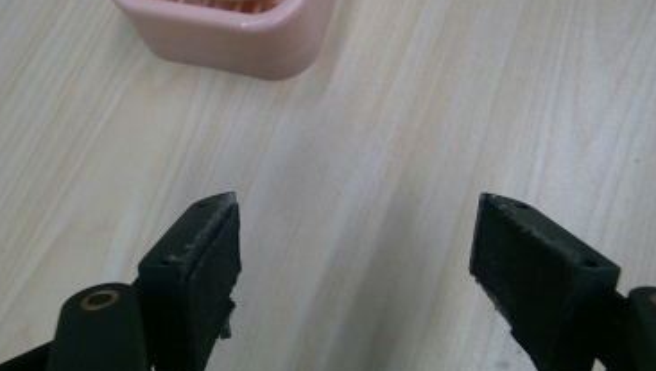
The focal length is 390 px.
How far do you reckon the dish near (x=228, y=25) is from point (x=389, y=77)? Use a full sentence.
Going straight from the dish near (x=228, y=25) to point (x=389, y=77) covers 69 millimetres.
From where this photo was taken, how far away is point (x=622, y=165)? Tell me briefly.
The distance between the lens and point (x=622, y=165) is 152 millimetres.
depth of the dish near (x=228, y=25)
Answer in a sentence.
The distance between the camera and the dish near (x=228, y=25) comes out to 146 millimetres.
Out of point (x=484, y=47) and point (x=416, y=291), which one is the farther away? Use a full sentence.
In terms of distance to the camera, between point (x=484, y=47) and point (x=416, y=291) the larger belongs to point (x=484, y=47).
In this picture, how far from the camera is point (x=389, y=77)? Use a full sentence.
Relative to the camera, point (x=389, y=77) sits at a depth of 169 millimetres.
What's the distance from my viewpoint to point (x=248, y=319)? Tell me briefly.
The camera is separated from point (x=248, y=319) by 149 millimetres.
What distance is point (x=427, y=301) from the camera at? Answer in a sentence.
The distance between the camera and point (x=427, y=301) comes out to 145 millimetres.
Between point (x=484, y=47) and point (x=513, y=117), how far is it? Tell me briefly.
distance from point (x=513, y=117) to point (x=484, y=47) is roughly 34 millimetres
